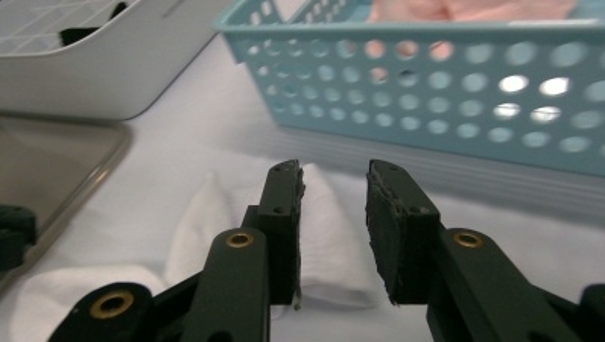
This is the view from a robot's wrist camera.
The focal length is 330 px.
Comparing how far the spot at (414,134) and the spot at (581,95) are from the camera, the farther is the spot at (414,134).
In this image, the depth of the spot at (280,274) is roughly 0.08 metres.
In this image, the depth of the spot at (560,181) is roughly 0.16 metres.
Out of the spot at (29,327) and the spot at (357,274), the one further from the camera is the spot at (29,327).
